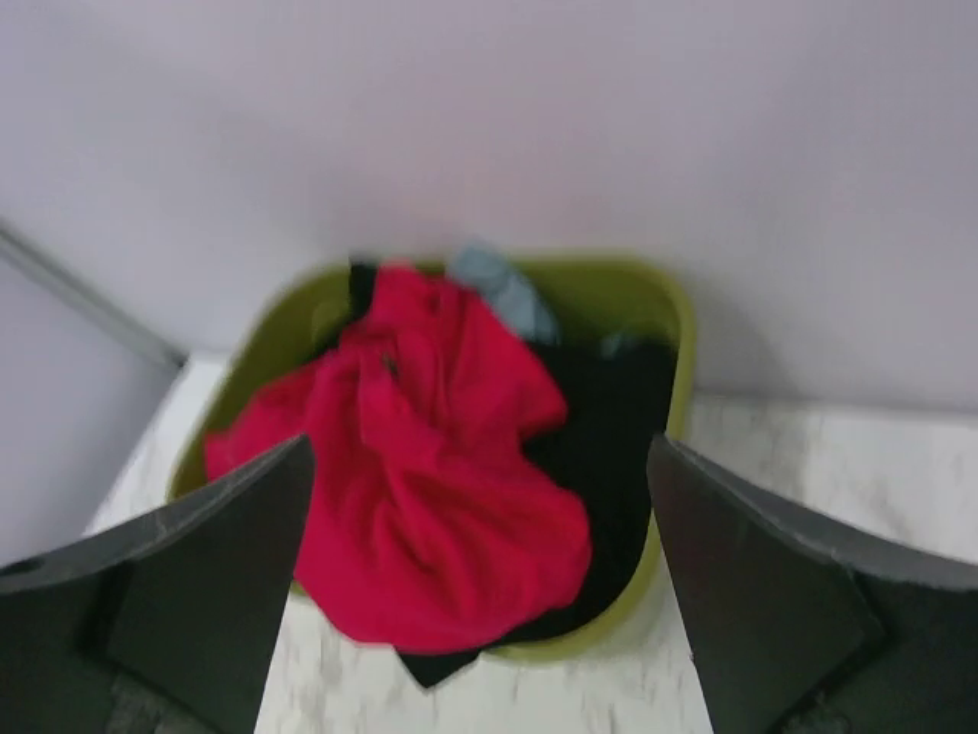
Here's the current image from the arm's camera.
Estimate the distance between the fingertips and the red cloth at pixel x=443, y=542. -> 16.2 cm.
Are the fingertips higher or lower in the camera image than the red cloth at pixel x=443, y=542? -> Higher.
